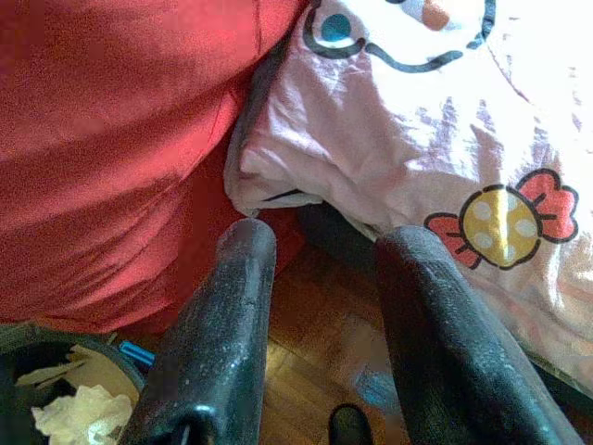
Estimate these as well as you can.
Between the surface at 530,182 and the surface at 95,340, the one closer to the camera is the surface at 530,182.
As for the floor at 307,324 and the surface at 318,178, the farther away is the floor at 307,324.
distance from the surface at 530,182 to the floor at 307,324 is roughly 19.6 in
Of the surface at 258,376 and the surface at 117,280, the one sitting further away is the surface at 117,280.
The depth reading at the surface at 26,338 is 17.2 in.
